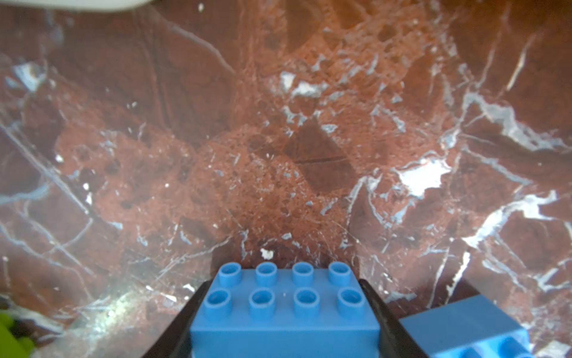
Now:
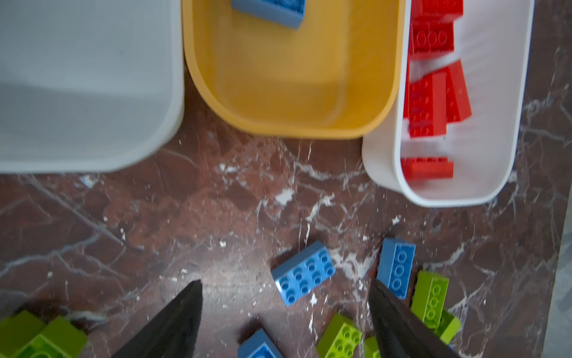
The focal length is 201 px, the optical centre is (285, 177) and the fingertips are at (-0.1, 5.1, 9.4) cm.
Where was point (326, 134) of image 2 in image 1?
out of view
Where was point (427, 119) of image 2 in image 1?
out of view
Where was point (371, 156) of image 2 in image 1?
out of view
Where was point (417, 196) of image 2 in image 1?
out of view
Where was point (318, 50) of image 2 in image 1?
out of view
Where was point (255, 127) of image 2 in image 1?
out of view
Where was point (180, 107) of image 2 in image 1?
out of view
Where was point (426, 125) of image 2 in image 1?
out of view
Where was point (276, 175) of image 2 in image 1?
[414, 120]
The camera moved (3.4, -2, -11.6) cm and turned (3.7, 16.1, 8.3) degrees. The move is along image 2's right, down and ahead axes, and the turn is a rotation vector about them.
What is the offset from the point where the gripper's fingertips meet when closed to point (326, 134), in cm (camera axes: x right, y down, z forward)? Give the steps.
Same point in image 1: out of view, so can't triangulate
Depth ≈ 15.3 cm
Right of the camera ≈ 3.2 cm
Down from the camera ≈ -3.1 cm
Offset = (right, down, depth) - fingertips = (3.2, -3.1, 15.3) - (-0.1, 5.1, 9.4) = (3.3, -8.2, 5.9) cm
Between the fingers? no
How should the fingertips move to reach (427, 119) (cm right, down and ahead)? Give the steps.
Same point in image 1: out of view, so can't triangulate
Depth ≈ 22.7 cm
Right of the camera ≈ 16.2 cm
Down from the camera ≈ -6.1 cm
Offset = (right, down, depth) - fingertips = (16.2, -6.1, 22.7) - (-0.1, 5.1, 9.4) = (16.3, -11.2, 13.3) cm
Between the fingers? no
